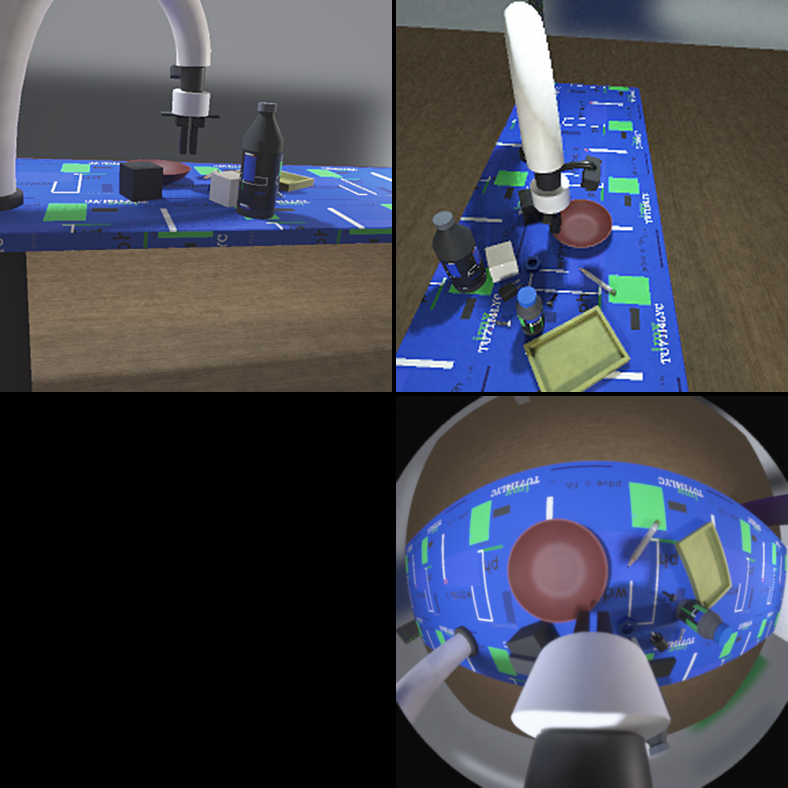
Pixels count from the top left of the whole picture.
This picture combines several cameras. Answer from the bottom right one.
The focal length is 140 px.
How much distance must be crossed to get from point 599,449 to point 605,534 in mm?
1358

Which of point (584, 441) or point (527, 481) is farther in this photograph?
point (584, 441)

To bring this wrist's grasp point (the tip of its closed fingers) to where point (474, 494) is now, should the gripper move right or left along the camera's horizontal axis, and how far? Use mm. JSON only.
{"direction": "left", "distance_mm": 264}

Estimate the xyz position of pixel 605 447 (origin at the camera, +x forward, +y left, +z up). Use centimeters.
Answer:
(78.6, -12.6, 132.5)

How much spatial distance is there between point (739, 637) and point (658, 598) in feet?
1.305

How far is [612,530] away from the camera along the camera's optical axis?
20.0 centimetres

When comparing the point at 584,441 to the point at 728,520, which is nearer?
the point at 728,520

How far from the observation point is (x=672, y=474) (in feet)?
0.549

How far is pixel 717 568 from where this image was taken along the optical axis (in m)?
0.205

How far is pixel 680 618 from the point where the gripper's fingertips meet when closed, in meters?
0.171

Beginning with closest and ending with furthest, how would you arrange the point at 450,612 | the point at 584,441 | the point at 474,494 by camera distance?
the point at 474,494
the point at 450,612
the point at 584,441

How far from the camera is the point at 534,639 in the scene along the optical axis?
0.580 ft

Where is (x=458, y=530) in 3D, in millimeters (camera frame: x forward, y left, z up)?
(192, 307, 141)

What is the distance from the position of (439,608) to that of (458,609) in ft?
0.416

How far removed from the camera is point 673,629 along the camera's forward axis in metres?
0.238

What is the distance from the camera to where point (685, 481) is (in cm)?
16.9

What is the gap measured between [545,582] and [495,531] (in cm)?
14.4

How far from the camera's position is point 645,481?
6.94 inches

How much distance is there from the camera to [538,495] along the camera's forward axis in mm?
185

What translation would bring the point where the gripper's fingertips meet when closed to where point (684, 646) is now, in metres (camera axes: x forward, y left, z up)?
(0.093, -0.205, -0.092)

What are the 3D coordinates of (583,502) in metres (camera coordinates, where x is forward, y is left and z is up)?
(0.189, 0.014, 0.141)

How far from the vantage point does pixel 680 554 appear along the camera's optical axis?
200 mm

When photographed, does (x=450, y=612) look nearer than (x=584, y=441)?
Yes

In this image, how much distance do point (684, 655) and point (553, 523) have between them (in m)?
0.380

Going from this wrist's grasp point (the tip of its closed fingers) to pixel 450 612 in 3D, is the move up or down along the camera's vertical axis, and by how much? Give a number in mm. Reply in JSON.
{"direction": "down", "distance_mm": 27}

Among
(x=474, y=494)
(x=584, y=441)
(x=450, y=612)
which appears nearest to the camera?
(x=474, y=494)

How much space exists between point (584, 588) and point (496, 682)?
231.0 centimetres
